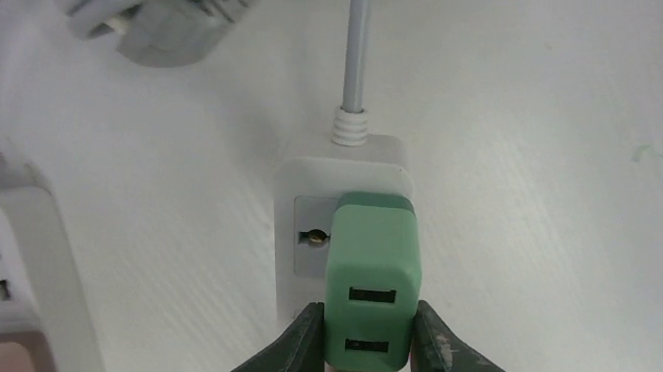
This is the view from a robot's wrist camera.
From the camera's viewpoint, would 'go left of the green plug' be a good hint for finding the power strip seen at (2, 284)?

yes

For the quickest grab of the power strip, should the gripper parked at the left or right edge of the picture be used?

left

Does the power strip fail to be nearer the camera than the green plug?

yes

